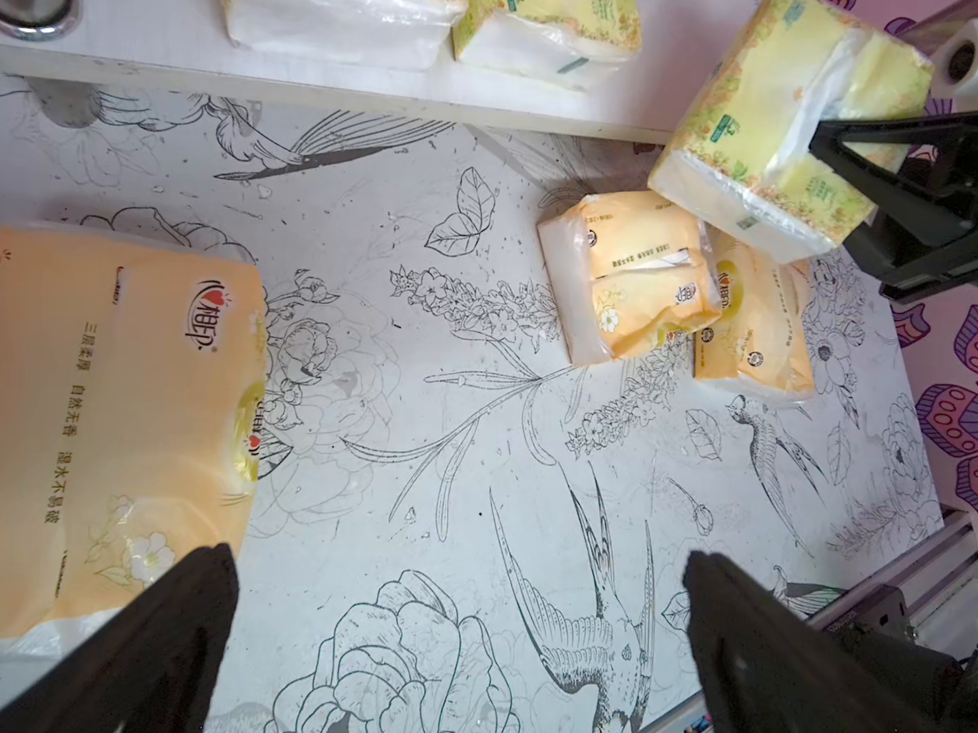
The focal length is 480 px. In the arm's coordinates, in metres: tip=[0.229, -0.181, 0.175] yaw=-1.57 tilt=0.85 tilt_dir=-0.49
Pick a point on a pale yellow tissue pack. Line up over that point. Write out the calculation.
Pale yellow tissue pack: at (76, 458)
Spot straight below the gripper: (302, 495)
Offset right in the image ≈ -0.084 m
Offset up in the image ≈ 0.019 m
Image right, in the arm's axes = (cos(yaw), sin(yaw)) = (cos(-1.57), sin(-1.57)) = (0.001, -1.000)
Image up, in the arm's axes = (-sin(yaw), cos(yaw)) = (1.000, 0.001)
Move = offset right × image right + offset up × image up = -0.084 × (0.001, -1.000) + 0.019 × (1.000, 0.001) = (0.019, 0.084) m
Target = tip + move = (0.229, -0.181) + (0.019, 0.084) = (0.248, -0.097) m
Distance to move = √(0.019² + 0.084²) = 0.086 m
Lined up already (within 0.02 m)? 0.086 ≥ 0.02, so no
